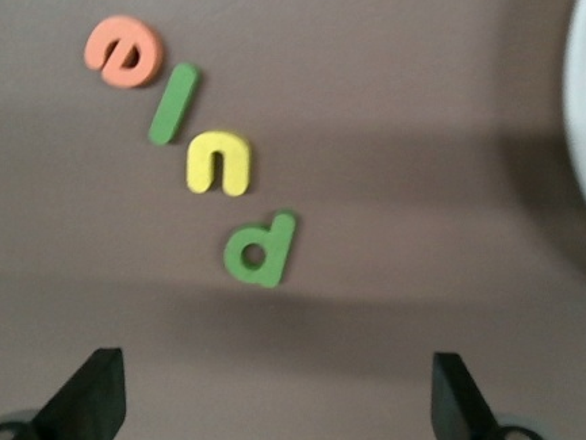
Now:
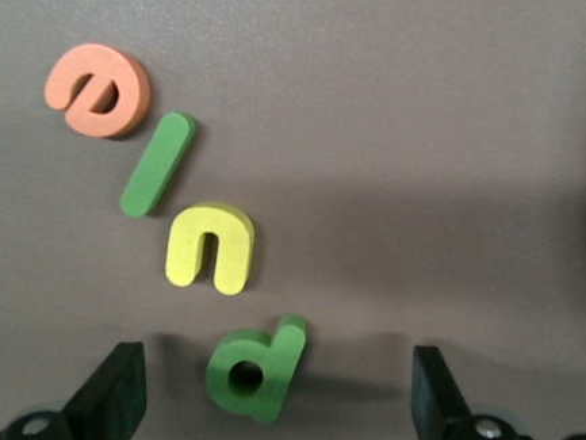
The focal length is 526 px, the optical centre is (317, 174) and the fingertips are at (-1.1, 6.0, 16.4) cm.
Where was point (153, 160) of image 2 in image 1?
[170, 101]
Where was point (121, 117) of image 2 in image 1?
[143, 70]
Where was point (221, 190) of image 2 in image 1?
[223, 119]
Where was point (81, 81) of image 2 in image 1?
[111, 46]
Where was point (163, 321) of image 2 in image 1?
[188, 221]
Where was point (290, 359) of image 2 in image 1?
[285, 239]
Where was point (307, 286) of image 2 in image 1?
[293, 186]
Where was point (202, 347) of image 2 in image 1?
[219, 236]
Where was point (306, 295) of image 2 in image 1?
[293, 194]
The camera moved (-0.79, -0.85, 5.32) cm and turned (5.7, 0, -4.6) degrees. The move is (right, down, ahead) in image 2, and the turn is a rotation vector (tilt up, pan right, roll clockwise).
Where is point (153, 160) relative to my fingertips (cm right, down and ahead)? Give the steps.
Same point in image 1: (170, 101)
Lens distortion: small
Corrected for the turn = (170, 101) rotated by (-5.7, 0, 4.6) degrees = (176, 142)
Shift in x = 176 − 153 = 23 px
Pixels from centre = 176 − 317 = -141 px
Depth = (focal length × move right − pixels from centre × move ahead) / shift = (526 × (-0.79) − (-141) × 5.32) / 23 = (-415.54 − (-750.12)) / 23 = 334.58 / 23 = 14.5 cm
Right of the camera = (x − centre x) × depth / focal length = (153 − 317) × 14.5 / 526 = -4.5 cm
Down from the camera = (y − centre y) × depth / focal length = (160 − 174) × 14.5 / 526 = -0.4 cm
Offset = (right, down, depth) − fingertips = (-4.5, -0.4, 14.5) − (-1.1, 6.0, 16.4) = (-3.4, -6.4, -1.9) cm
Between the fingers? no
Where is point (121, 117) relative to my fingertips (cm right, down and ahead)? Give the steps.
Same point in image 1: (143, 70)
Lens distortion: small
Corrected for the turn = (143, 70) rotated by (-5.7, 0, 4.6) degrees = (152, 110)
Shift in x = 152 − 121 = 31 px
Pixels from centre = 152 − 317 = -165 px
Depth = (focal length × move right − pixels from centre × move ahead) / shift = (526 × (-0.79) − (-165) × 5.32) / 31 = (-415.54 − (-877.8)) / 31 = 462.26 / 31 = 14.9 cm
Right of the camera = (x − centre x) × depth / focal length = (121 − 317) × 14.9 / 526 = -5.6 cm
Down from the camera = (y − centre y) × depth / focal length = (117 − 174) × 14.9 / 526 = -1.6 cm
Offset = (right, down, depth) − fingertips = (-5.6, -1.6, 14.9) − (-1.1, 6.0, 16.4) = (-4.5, -7.6, -1.5) cm
Between the fingers? no
